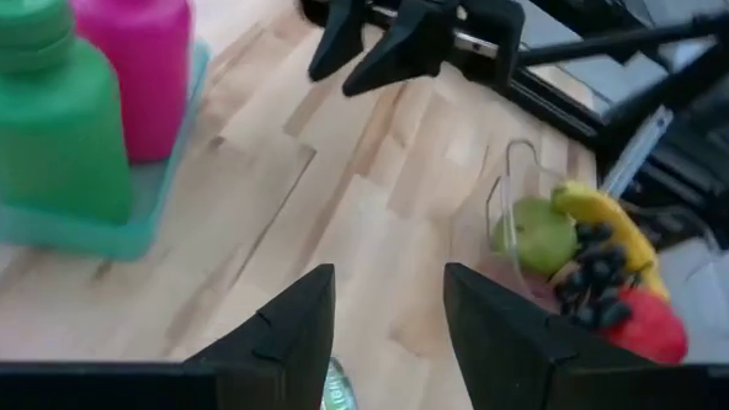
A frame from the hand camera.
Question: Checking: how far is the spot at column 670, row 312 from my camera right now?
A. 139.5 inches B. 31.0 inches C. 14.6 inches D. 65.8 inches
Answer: C

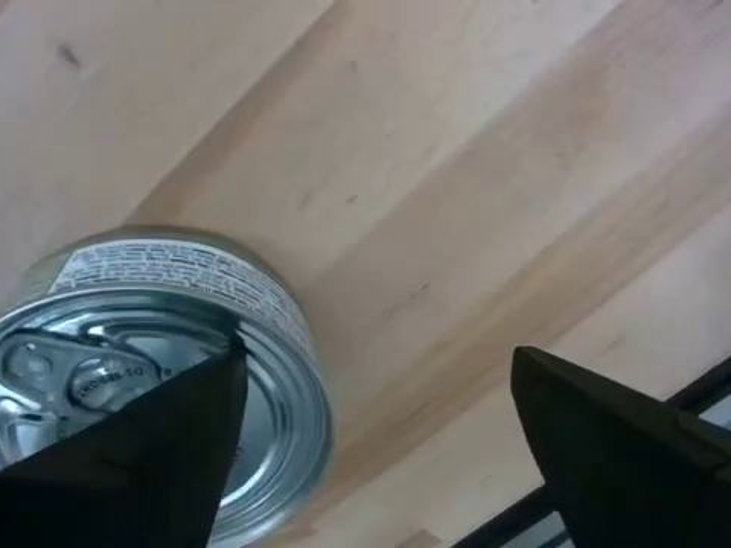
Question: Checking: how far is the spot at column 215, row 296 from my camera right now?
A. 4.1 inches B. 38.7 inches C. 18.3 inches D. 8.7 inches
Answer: A

